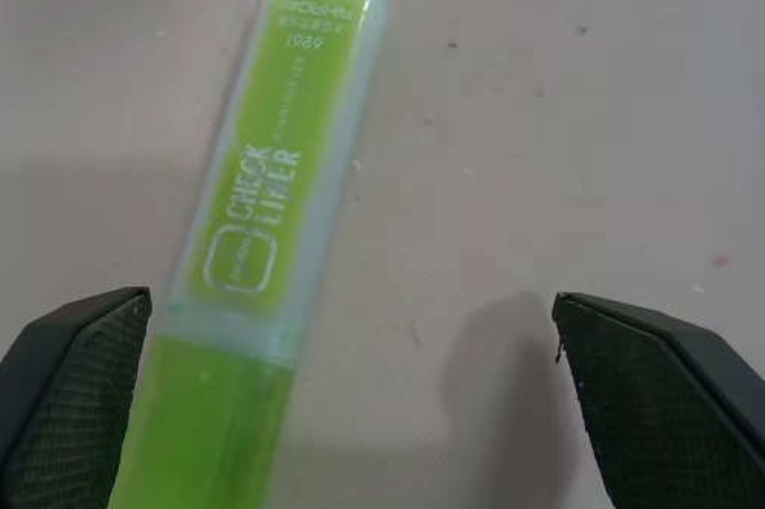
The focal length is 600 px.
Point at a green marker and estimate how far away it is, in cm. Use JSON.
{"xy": [208, 413], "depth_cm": 10.3}
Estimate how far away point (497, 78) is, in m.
0.12
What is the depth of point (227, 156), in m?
0.11
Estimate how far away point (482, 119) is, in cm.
12.3
